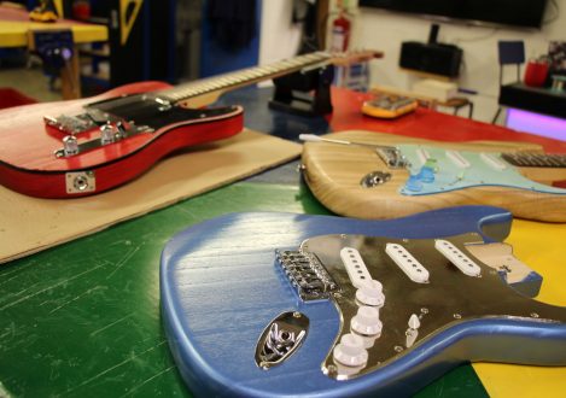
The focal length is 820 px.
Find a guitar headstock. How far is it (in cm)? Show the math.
Position in the image: (355, 57)
Edge pixels: (331, 60), (383, 53)
Apparent size = √((383 - 331)² + (60 - 53)²) = 52 px
Actual size ≈ 12.5 cm
Distance = focal length · actual size / apparent size = 820 · 12.5 / 52 = 197.1 cm
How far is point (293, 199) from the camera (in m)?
1.356
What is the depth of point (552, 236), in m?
1.294
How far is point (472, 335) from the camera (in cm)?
100.4
